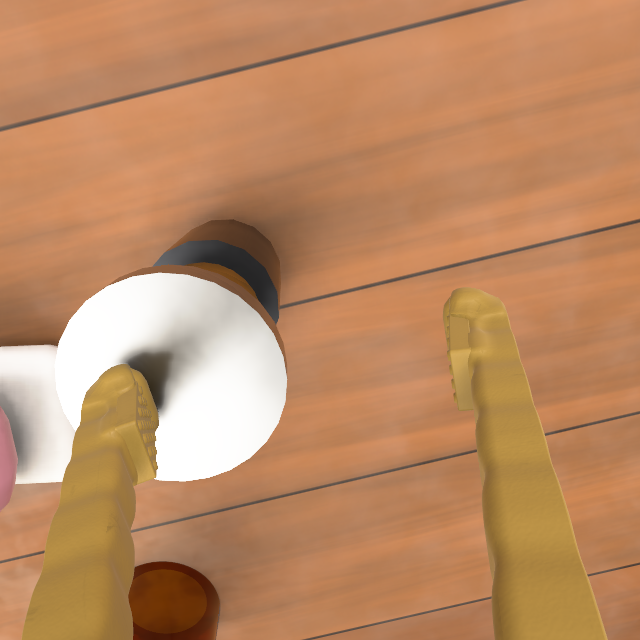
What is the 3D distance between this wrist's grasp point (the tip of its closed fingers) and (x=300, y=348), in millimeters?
173

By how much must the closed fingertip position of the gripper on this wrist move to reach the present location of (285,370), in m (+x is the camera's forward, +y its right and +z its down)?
(0.002, -0.004, 0.004)

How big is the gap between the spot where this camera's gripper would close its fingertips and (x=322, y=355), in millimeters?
176

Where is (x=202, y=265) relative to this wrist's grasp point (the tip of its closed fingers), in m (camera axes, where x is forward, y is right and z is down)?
(0.055, -0.044, -0.037)

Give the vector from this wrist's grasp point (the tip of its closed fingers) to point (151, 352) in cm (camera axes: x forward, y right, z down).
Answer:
(-0.3, -4.8, -0.3)

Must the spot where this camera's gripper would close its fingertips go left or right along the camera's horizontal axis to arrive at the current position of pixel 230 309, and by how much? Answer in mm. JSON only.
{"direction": "left", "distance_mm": 21}

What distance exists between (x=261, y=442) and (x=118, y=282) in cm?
7.2

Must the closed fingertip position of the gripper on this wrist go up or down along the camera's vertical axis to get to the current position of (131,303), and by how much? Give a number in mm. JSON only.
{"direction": "up", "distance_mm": 18}

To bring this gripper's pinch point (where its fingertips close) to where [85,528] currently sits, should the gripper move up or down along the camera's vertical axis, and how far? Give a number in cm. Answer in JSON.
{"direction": "down", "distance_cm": 2.6}

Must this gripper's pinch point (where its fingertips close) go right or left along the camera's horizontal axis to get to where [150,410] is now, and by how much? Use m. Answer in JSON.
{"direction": "left", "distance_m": 0.046}

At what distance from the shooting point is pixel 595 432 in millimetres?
379

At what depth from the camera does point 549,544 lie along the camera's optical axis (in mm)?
72

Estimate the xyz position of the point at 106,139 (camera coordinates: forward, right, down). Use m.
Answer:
(0.299, -0.122, -0.103)

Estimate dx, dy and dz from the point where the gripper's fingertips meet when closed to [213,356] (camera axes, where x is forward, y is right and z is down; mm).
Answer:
(-1, -28, -1)

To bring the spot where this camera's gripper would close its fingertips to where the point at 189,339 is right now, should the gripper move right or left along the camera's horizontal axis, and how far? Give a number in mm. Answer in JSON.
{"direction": "left", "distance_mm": 35}

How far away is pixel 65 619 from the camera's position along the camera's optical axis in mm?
78

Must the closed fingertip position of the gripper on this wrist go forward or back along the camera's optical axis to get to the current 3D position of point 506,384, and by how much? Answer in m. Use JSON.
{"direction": "back", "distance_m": 0.060}

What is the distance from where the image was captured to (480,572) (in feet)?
1.359

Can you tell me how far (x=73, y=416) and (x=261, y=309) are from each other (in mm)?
73

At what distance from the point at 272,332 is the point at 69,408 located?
73mm
